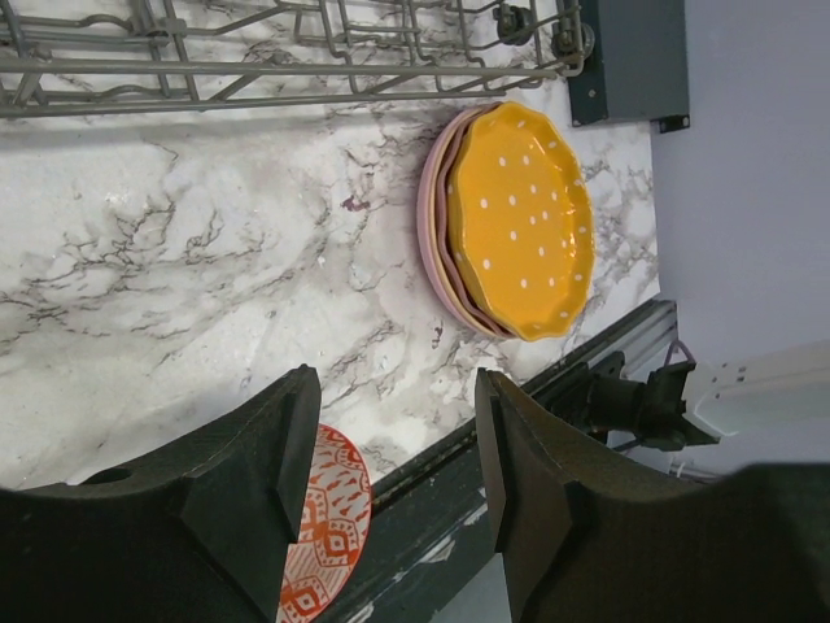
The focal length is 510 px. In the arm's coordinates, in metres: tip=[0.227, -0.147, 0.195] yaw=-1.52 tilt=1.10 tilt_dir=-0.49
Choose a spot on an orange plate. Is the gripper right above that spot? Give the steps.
Orange plate: pixel (525, 214)
Where the gripper would land: (168, 351)
Gap right in the picture ≈ 0.274 m
Gap up in the picture ≈ 0.106 m
Picture right, in the arm's axes = (cos(yaw), sin(yaw)) = (cos(-1.52), sin(-1.52)) = (0.051, -0.999)
Picture up, in the arm's axes = (-sin(yaw), cos(yaw)) = (0.999, 0.051)
Move = gap right × picture right + gap up × picture up = 0.274 × (0.051, -0.999) + 0.106 × (0.999, 0.051) = (0.120, -0.268) m
New position = tip + move = (0.227, -0.147) + (0.120, -0.268) = (0.347, -0.415) m
Length of the move = √(0.120² + (-0.268)²) = 0.294 m
Lined up (within 0.02 m)? 0.294 ≥ 0.02, so no
